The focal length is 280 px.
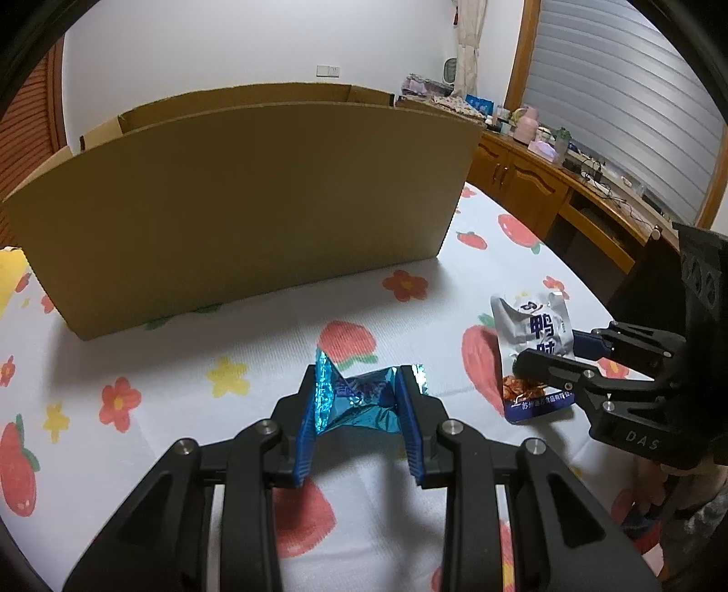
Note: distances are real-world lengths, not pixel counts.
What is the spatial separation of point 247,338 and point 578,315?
288 millimetres

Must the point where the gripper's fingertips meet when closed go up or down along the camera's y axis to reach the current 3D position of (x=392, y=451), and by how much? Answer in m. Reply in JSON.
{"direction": "down", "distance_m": 0.038}

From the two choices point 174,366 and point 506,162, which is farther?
point 506,162

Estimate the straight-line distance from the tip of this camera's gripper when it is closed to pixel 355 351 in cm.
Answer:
3.2

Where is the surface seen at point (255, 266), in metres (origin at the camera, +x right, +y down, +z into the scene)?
(-0.064, -0.021, 0.160)

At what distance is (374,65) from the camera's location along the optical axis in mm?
1506

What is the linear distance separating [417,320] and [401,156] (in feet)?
0.345

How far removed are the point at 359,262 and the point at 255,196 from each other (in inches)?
3.69

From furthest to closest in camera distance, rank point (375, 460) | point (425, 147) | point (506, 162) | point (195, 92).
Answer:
point (506, 162) → point (195, 92) → point (425, 147) → point (375, 460)

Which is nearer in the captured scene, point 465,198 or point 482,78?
point 465,198

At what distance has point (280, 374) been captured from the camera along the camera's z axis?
0.471 ft

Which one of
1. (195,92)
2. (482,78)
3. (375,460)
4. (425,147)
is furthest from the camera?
(482,78)

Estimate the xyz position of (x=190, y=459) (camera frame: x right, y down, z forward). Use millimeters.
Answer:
(-46, 43, 56)

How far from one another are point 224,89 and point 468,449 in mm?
372

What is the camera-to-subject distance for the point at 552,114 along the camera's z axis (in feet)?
3.699

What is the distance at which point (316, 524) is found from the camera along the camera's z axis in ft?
0.303

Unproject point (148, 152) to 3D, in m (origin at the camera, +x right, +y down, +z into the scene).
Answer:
(-0.092, -0.064, 0.081)

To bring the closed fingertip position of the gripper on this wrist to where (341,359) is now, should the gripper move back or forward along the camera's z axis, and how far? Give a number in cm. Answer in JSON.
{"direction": "forward", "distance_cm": 2.5}

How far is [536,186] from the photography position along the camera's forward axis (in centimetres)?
105.0

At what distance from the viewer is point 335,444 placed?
0.398ft

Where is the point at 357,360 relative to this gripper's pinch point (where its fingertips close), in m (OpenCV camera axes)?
(-0.002, -0.001, 0.026)

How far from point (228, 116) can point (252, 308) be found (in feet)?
0.385

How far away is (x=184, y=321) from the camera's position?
0.508 ft

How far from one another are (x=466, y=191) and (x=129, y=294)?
1.367ft

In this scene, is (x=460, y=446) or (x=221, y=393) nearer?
(x=460, y=446)

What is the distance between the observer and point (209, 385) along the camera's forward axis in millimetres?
130

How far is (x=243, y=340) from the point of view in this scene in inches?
6.05
